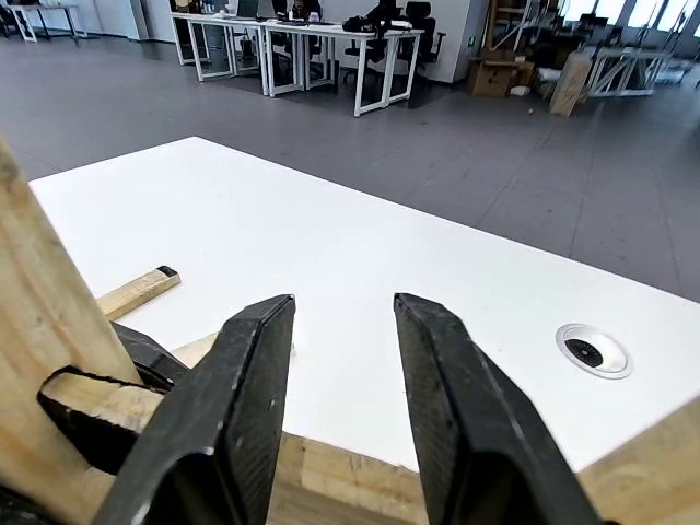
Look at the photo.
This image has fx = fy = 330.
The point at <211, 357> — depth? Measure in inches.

2.6 inches

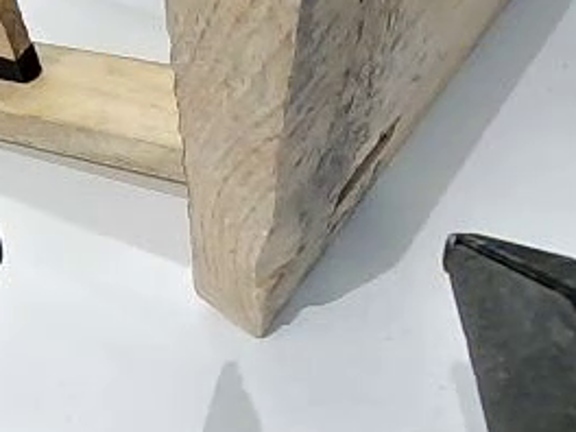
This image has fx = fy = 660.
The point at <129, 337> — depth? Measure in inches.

8.1 inches

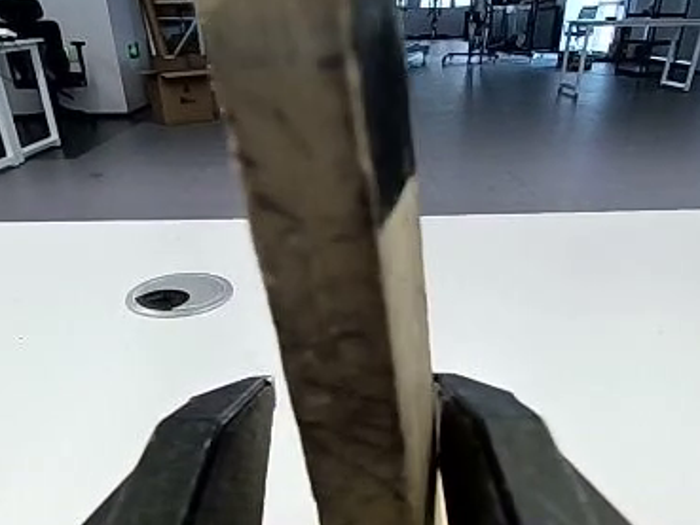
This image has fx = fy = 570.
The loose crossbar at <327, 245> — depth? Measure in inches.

2.2 inches

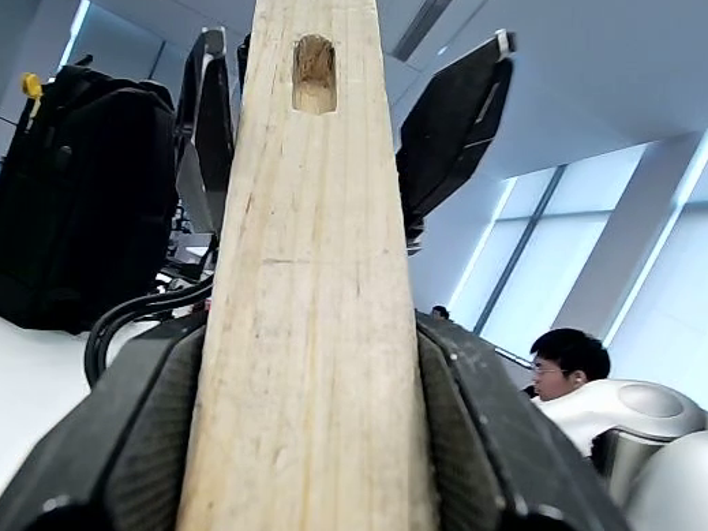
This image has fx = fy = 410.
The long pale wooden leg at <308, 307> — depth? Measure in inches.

3.2 inches

